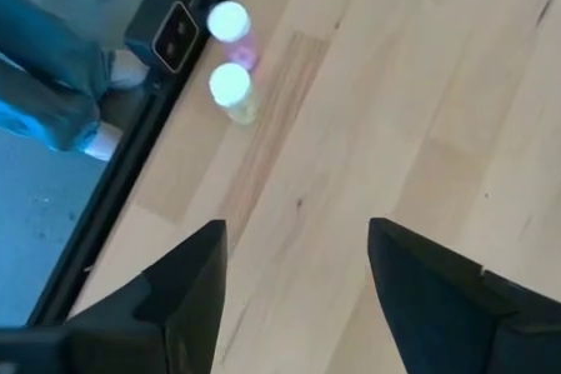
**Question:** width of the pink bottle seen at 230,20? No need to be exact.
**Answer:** 2 cm.

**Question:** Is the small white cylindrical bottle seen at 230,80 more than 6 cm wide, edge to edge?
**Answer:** No.

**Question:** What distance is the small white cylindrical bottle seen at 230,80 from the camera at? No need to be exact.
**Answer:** 26 cm.

